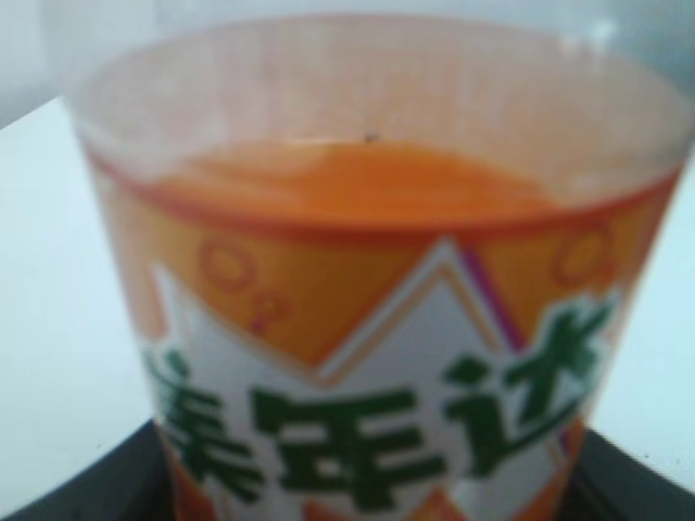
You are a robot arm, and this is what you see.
the spot at pixel column 79, row 202/the spot at pixel column 39, row 302 closer to camera: The spot at pixel column 39, row 302.
the spot at pixel column 671, row 408/the spot at pixel column 4, row 306 closer to camera: The spot at pixel column 671, row 408.
distance the spot at pixel column 79, row 202 to the spot at pixel column 691, row 326: 13.7 in.
real distance the spot at pixel column 99, row 383 to the spot at pixel column 681, row 312: 10.4 in.
sensor-to-spot at pixel column 691, row 326 distance: 9.7 in.
the spot at pixel column 99, row 383 distance from lens: 8.8 in.
